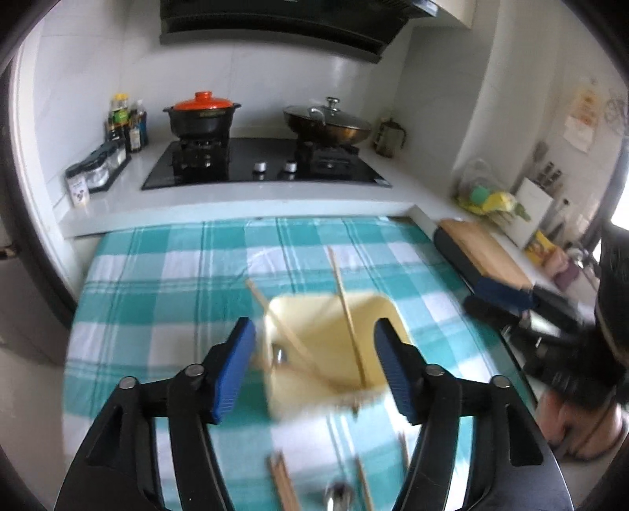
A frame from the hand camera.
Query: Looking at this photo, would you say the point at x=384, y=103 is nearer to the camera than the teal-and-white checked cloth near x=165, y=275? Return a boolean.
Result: False
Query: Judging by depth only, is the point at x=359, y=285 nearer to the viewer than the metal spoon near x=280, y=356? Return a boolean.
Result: False
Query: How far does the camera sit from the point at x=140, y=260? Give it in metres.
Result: 0.413 m
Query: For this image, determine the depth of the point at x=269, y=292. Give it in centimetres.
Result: 42.7 cm
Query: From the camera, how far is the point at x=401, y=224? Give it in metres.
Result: 0.690 m
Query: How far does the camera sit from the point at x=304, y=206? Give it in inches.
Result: 23.2 in
